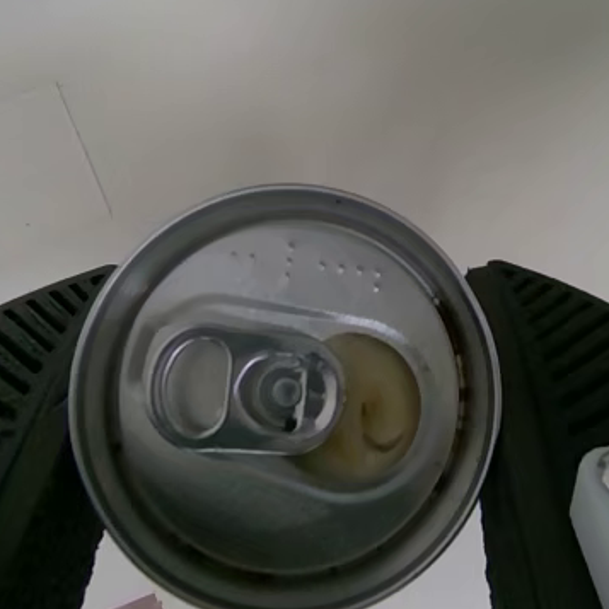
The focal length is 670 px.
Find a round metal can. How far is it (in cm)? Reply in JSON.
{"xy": [287, 386], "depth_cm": 8.9}
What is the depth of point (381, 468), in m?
0.09
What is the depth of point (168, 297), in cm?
9.5
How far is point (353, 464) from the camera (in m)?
0.09
